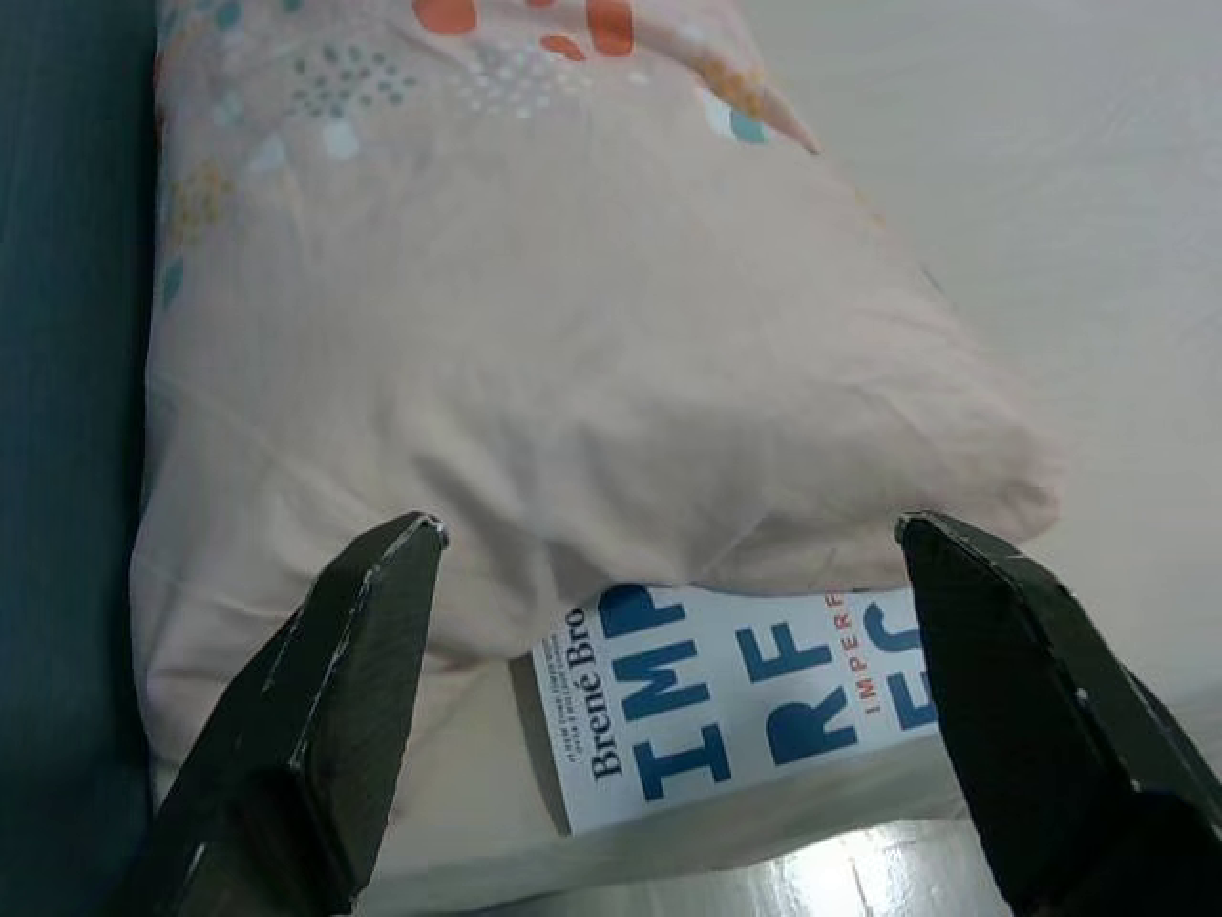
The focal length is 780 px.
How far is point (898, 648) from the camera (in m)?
0.371
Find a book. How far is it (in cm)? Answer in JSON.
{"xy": [684, 696], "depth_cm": 36.4}
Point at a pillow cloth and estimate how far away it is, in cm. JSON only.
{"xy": [516, 268], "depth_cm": 31.2}
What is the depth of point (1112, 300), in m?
0.494
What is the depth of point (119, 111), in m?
0.487
